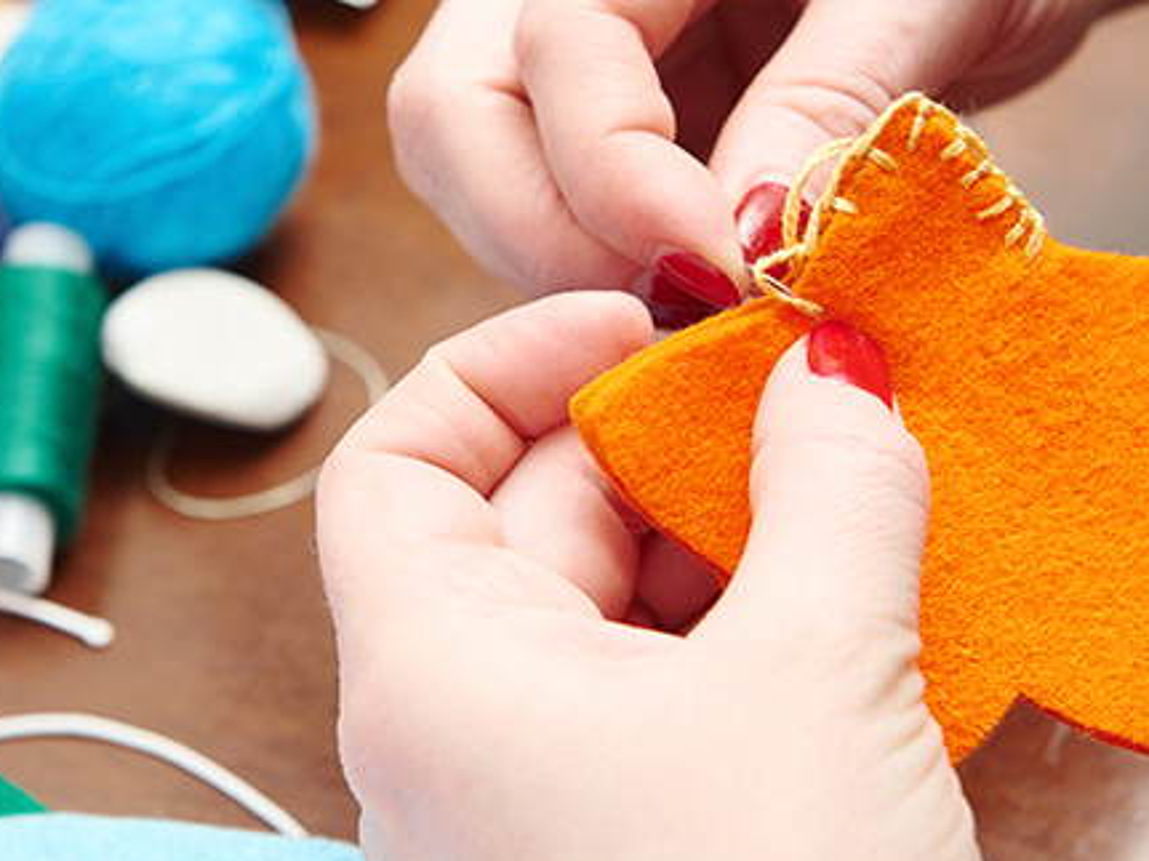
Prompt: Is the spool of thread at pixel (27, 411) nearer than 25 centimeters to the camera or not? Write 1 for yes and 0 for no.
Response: 0

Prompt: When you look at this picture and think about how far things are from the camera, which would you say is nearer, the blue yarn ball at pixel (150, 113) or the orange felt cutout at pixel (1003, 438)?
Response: orange felt cutout

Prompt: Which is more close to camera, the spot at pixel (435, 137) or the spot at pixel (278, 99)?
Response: spot at pixel (435, 137)

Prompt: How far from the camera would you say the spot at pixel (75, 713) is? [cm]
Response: 34.6

